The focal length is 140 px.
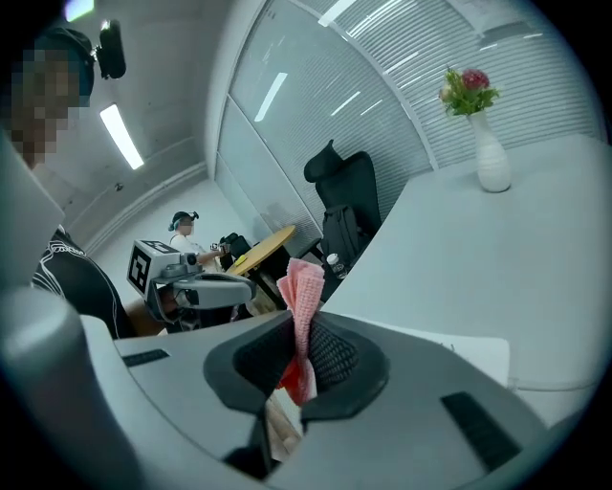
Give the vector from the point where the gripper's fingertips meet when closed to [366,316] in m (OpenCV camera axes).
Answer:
(0.115, 0.074, 0.112)

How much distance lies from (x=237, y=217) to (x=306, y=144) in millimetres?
2849

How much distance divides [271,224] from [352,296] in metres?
2.19

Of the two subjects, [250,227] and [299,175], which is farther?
[250,227]

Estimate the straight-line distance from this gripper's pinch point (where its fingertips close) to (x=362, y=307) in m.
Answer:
0.19

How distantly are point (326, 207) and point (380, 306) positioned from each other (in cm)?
98.9

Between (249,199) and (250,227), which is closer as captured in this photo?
(249,199)

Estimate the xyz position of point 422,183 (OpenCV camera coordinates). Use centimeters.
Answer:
(54.2, -26.5, 52.4)

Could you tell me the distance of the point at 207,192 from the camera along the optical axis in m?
3.02

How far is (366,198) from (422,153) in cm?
40.1

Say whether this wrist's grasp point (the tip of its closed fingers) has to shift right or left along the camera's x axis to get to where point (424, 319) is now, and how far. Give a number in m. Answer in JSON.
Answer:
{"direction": "right", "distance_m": 0.175}

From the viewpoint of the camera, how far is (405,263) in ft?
0.85

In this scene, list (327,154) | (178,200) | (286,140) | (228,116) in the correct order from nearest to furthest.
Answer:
(327,154) → (286,140) → (228,116) → (178,200)

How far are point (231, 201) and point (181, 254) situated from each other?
330.7cm

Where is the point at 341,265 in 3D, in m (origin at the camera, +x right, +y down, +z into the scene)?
(0.235, 0.148, 0.861)

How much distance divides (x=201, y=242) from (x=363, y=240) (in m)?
3.49

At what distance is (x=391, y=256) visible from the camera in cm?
30.3

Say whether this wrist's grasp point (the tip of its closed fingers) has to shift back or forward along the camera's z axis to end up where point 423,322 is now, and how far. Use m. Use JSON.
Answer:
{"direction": "forward", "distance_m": 0.042}

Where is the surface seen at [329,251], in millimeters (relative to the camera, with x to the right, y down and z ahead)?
(179, 67, 978)

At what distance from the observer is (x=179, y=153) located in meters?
2.39

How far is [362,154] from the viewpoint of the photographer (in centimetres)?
67.2

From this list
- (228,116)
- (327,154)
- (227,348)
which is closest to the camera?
(227,348)

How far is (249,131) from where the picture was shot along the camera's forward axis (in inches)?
51.16

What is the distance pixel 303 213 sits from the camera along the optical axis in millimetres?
1577

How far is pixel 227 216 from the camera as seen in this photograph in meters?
3.24

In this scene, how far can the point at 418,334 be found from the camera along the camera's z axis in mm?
130

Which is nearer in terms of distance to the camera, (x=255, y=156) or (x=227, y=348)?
(x=227, y=348)
